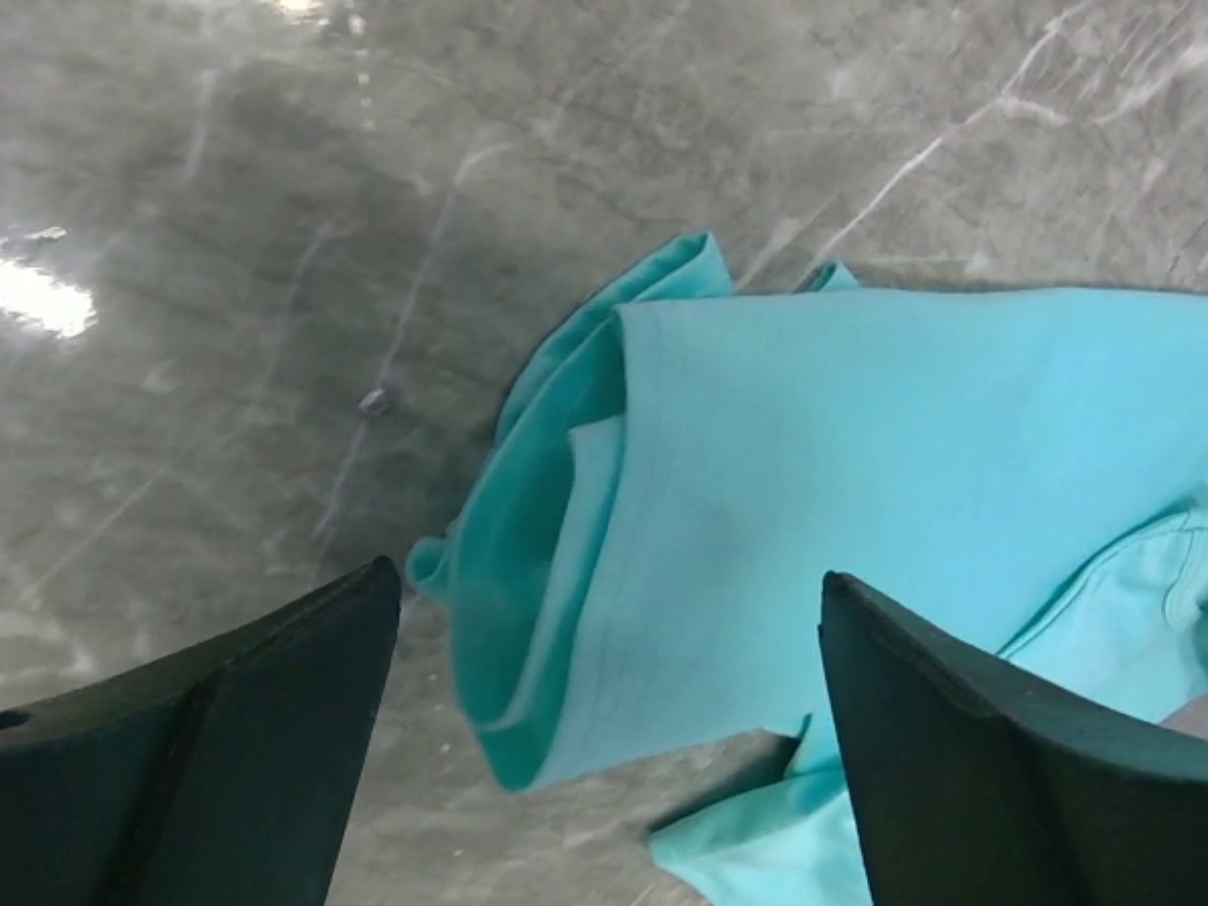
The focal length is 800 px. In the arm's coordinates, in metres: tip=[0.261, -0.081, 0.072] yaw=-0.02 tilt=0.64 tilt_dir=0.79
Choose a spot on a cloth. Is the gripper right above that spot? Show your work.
Cloth: pixel (1020, 457)
Going straight down, the gripper lands at: (537, 507)
Gap right in the image ~ 0.166 m
Gap up in the image ~ -0.018 m (measured in the arm's xy plane; from this camera angle, the point appears above the landing spot)
Image right, in the arm's axes = (cos(yaw), sin(yaw)) = (cos(-0.02), sin(-0.02)) = (1.000, -0.020)
Image up, in the arm's axes = (-sin(yaw), cos(yaw)) = (0.020, 1.000)
Move = gap right * image right + gap up * image up = 0.166 * (1.000, -0.020) + (-0.018) * (0.020, 1.000) = (0.166, -0.021) m
Goal = tip + move = (0.261, -0.081) + (0.166, -0.021) = (0.427, -0.102) m
Length of the move = sqrt(0.166**2 + (-0.021)**2) = 0.167 m
Lined up (within 0.02 m)? 0.167 >= 0.02, so no
